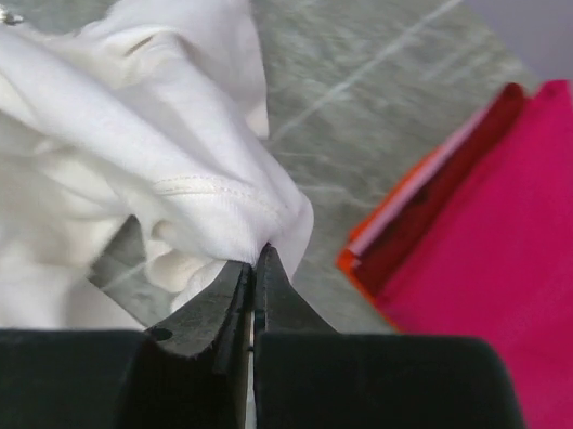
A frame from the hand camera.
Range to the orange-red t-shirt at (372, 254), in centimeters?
35.2 cm.
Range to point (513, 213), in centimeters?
33.0 cm.
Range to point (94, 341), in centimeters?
3.3 cm.
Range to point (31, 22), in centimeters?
31.3 cm.
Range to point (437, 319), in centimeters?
31.8 cm.
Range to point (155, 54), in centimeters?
23.7 cm.
